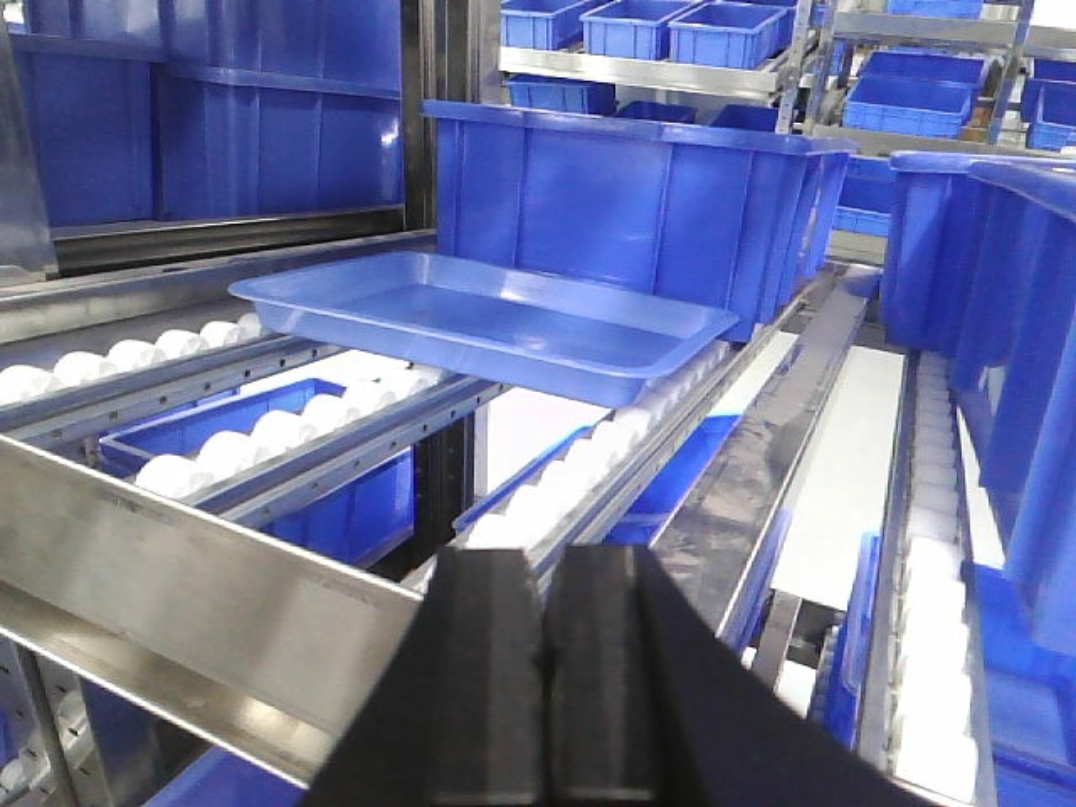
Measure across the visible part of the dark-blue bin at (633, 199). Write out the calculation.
Actual size ≈ 14.2 cm
Endpoints: (625, 286), (641, 122)
Apparent size = sqrt((641 - 625)^2 + (286 - 122)^2) = 165 px
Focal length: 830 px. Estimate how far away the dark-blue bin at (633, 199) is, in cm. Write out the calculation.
Depth = focal length * actual size / apparent size = 830 * 14.2 / 165 = 71.4 cm
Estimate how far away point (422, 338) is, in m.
0.547
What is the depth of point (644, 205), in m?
0.732
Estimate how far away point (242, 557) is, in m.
0.300
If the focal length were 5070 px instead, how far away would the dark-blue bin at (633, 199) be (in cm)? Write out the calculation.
Depth = focal length * actual size / apparent size = 5070 * 14.2 / 165 = 436.3 cm
